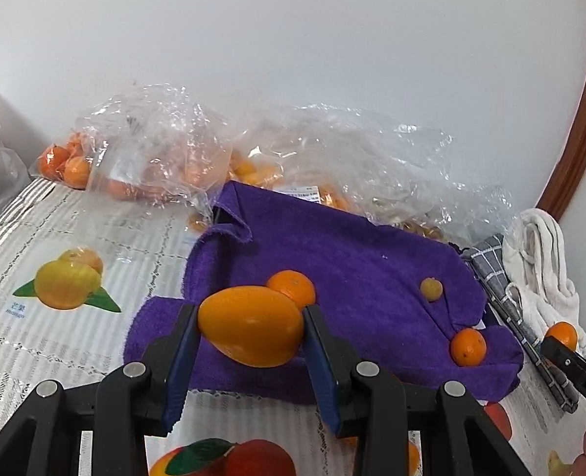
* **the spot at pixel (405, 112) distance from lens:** 40 centimeters
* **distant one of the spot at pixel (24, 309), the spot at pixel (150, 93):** the spot at pixel (150, 93)
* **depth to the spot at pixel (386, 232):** 36 centimeters
